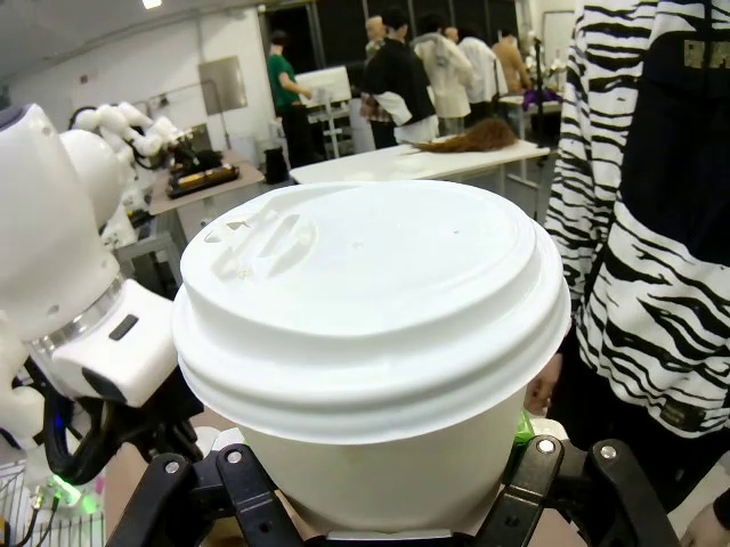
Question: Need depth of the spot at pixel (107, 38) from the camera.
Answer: 447.4 cm

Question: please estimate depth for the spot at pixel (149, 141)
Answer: 188.2 cm

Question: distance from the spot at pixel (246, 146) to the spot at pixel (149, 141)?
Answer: 445.5 cm

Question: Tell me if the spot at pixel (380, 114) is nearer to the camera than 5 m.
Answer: yes

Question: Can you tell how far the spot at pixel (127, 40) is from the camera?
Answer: 463.0 cm

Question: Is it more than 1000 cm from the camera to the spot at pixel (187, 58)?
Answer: no

